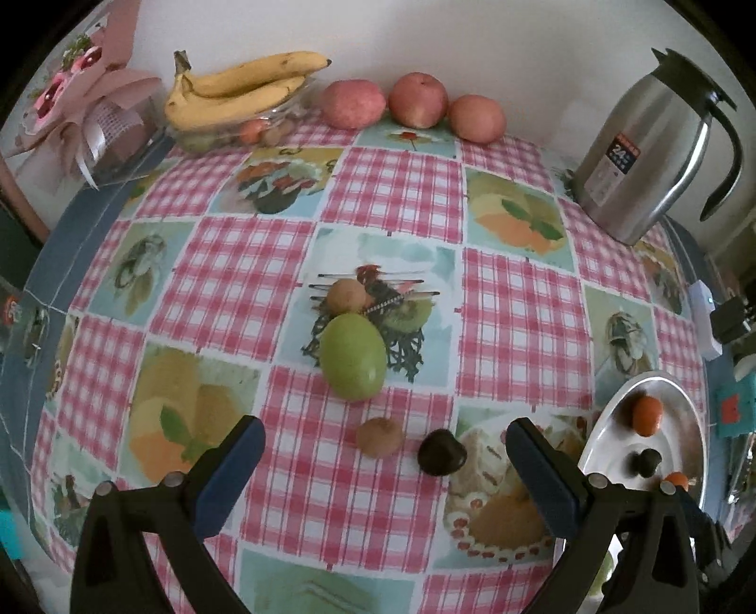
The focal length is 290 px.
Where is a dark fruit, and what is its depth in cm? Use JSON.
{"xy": [442, 455], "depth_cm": 15.1}
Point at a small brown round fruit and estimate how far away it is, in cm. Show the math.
Position in the image: (379, 438)
Endpoints: (356, 438), (404, 438)
Size in pixels = 404 - 356 = 48 px
Physical size ≈ 2.7 cm
Depth = focal length · physical size / size in pixels = 290 · 2.7 / 48 = 16.3 cm
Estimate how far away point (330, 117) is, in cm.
27.0
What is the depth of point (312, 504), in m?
0.15
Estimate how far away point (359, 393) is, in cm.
15.8
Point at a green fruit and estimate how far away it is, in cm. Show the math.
Position in the image: (353, 350)
Endpoints: (353, 313), (353, 400)
Size in pixels = 400 - 313 = 87 px
Physical size ≈ 4.9 cm
Depth = focal length · physical size / size in pixels = 290 · 4.9 / 87 = 16.3 cm
